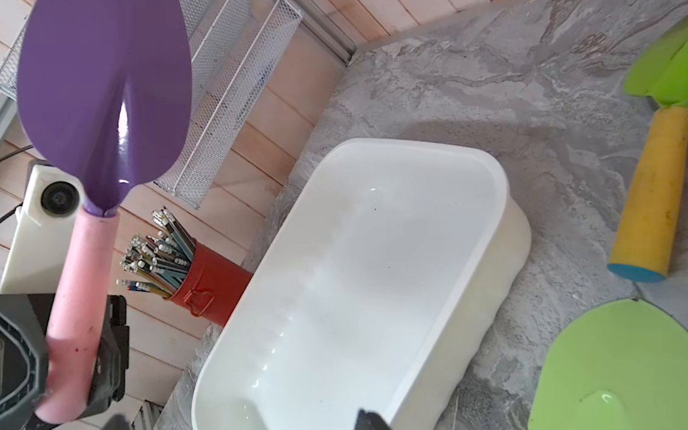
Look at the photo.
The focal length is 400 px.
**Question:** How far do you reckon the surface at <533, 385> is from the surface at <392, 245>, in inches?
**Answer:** About 6.9 inches, straight-line.

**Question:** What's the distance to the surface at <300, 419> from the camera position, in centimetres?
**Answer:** Estimated at 41.8 centimetres.

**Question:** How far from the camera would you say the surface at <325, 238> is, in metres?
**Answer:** Roughly 0.486 metres.

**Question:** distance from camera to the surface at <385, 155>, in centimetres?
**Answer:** Depth: 43.9 centimetres.

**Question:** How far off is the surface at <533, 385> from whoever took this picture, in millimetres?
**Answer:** Maybe 304 millimetres.

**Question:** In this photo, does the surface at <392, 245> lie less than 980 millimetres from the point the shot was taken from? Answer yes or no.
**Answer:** yes

